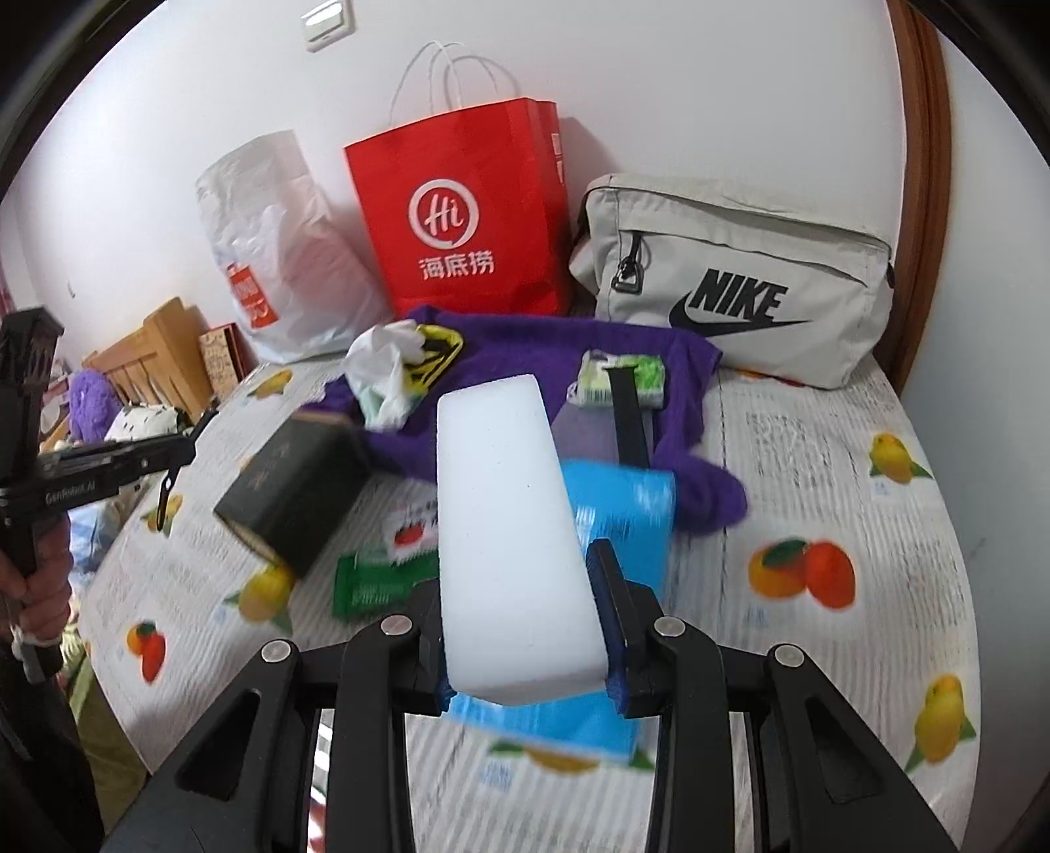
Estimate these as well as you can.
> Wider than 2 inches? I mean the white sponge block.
No.
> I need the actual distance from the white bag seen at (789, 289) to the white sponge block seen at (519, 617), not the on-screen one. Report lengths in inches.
About 15.0 inches.
